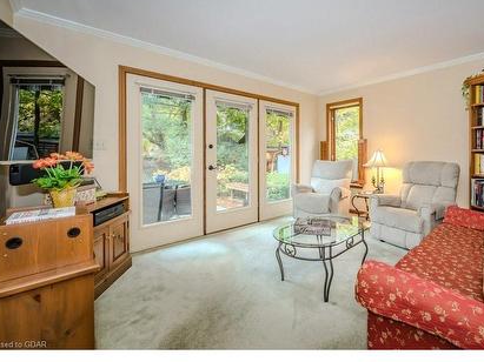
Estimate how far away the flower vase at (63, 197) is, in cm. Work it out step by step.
Endpoints: (49, 196), (75, 196)
Actual size ≈ 15.0 cm
Apparent size = 75 − 49 = 26 px
Focal length ≈ 250 px
Depth = focal length × actual size ÷ apparent size = 250 × 15.0 ÷ 26 = 144.2 cm
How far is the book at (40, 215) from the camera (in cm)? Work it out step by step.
Endpoints: (6, 219), (75, 210)
Actual size ≈ 34.0 cm
Apparent size = √((75 − 6)² + (219 − 210)²) = 70 px
Depth = focal length × actual size ÷ apparent size = 250 × 34.0 ÷ 70 = 121.4 cm
